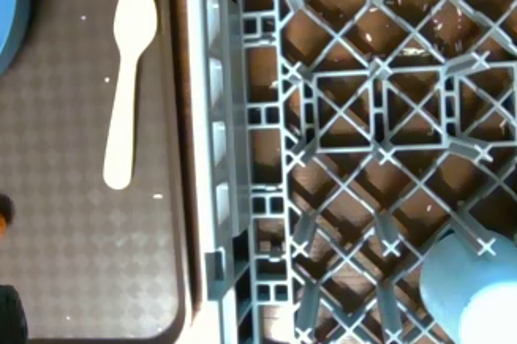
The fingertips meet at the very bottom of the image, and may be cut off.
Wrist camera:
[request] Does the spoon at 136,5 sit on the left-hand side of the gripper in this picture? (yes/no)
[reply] Yes.
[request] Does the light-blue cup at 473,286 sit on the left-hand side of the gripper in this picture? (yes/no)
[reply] No.
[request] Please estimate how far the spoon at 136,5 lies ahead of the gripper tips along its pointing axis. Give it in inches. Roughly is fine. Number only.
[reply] 13
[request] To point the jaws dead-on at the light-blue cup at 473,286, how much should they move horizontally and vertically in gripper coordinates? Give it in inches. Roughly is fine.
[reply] right 5, then down 5
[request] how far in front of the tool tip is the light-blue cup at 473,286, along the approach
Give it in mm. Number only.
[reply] 155
